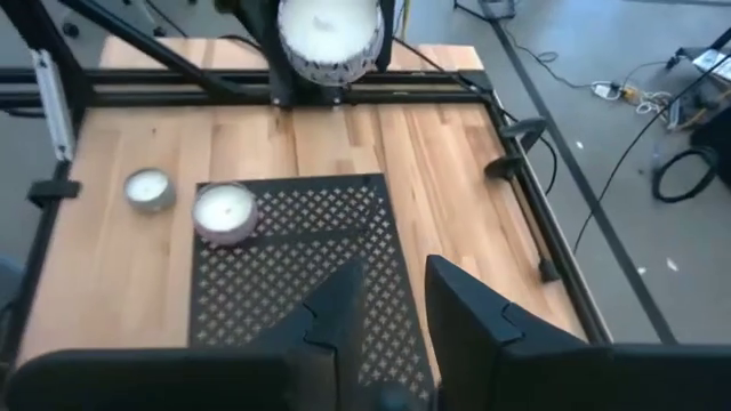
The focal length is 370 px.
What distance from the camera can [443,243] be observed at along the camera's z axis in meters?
0.58

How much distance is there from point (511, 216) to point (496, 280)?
4.94 inches

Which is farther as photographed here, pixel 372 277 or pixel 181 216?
pixel 181 216

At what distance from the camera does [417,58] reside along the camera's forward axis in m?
0.79

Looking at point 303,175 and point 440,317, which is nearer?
point 440,317

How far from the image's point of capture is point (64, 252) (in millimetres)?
485

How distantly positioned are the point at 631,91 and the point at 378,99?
2.35 meters

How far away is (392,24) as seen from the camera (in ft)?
0.78

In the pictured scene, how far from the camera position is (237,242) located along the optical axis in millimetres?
379

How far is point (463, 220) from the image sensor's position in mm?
607

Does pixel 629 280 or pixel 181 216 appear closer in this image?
pixel 181 216

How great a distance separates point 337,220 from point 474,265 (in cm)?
26.4

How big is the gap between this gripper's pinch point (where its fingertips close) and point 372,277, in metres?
0.28

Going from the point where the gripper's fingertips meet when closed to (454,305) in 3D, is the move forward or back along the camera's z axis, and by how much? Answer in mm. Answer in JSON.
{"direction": "back", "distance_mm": 29}

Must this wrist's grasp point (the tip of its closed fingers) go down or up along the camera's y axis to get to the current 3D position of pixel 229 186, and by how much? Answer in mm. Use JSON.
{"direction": "up", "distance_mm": 41}

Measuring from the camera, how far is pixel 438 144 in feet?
2.25

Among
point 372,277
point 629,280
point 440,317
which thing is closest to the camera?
point 440,317

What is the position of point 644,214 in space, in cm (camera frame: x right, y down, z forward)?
(139.4, 2.9, 180.7)

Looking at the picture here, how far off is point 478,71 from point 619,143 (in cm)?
175.5

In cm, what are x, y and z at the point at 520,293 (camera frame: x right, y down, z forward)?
(23.7, 12.9, 55.4)

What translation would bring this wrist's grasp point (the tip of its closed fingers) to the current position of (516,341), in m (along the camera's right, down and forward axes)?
(0.014, 0.003, -0.050)

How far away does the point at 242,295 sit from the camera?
13.88 inches

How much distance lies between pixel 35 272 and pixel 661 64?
342.9 cm

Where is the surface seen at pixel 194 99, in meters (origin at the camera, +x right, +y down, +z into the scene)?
(-0.292, -0.189, 0.641)

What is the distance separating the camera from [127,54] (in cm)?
67.7

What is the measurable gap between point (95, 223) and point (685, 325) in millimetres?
2050

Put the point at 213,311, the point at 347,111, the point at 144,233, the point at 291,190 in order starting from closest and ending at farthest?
the point at 213,311 → the point at 291,190 → the point at 144,233 → the point at 347,111
